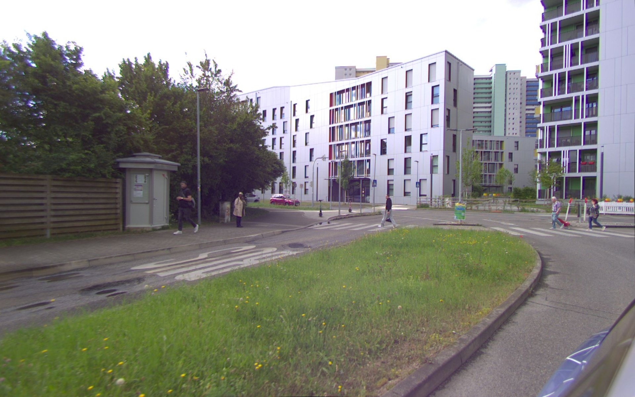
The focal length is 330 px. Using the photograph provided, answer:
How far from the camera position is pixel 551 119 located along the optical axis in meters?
37.0

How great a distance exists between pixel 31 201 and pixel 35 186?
1.41 feet

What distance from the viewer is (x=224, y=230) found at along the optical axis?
1257cm

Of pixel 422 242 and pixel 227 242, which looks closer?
pixel 422 242

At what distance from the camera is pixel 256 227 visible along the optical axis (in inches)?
572

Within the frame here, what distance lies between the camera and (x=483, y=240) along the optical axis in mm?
8919

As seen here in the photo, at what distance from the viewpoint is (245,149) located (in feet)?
58.2

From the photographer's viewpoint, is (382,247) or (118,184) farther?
(118,184)

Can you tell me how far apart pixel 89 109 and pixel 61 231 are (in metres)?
4.09

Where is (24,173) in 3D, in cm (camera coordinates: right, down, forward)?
(-806, -57, 918)

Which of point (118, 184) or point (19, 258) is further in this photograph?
point (118, 184)

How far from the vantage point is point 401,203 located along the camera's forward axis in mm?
40152

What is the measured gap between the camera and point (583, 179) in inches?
1437

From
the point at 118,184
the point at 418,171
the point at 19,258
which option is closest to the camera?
the point at 19,258

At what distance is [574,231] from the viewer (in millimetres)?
14273

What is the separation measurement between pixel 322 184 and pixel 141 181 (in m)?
44.1

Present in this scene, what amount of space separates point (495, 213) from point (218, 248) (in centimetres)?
2518

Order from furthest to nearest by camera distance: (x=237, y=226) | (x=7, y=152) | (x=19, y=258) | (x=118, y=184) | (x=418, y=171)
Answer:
(x=418, y=171) > (x=237, y=226) > (x=118, y=184) > (x=7, y=152) > (x=19, y=258)

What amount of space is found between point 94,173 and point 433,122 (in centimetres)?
3905

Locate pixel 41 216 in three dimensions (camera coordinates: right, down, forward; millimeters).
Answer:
(-7863, 598, 9506)

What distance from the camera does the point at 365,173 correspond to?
48.7 metres

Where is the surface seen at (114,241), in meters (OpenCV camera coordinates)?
(-5.61, 1.27, 9.28)

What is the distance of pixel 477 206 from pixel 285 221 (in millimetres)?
23743
